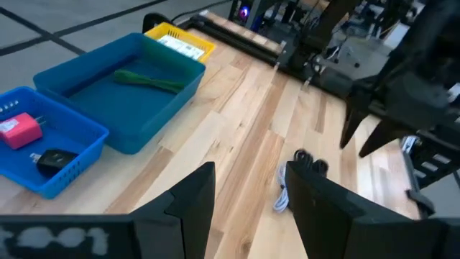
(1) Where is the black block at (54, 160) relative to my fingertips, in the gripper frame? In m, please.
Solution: 0.243 m to the left, 0.083 m down, 0.175 m forward
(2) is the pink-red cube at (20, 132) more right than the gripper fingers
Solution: no
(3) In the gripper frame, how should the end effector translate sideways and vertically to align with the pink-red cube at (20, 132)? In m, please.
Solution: 0.300 m to the left, 0.054 m down
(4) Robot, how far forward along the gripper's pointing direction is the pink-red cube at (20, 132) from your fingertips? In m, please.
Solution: 0.199 m
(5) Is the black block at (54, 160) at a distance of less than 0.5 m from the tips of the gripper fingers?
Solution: yes
